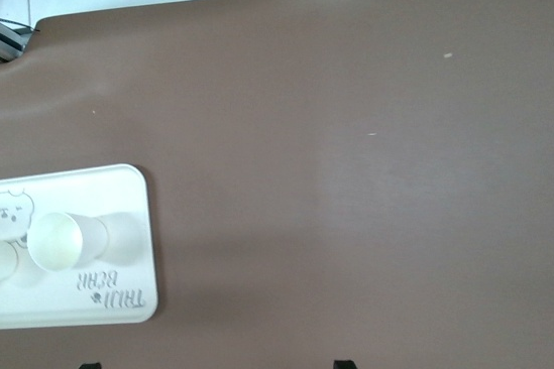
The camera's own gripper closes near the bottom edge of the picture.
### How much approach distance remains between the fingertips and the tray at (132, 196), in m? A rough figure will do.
0.39 m.

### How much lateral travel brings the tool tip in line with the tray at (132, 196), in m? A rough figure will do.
0.14 m to the left.

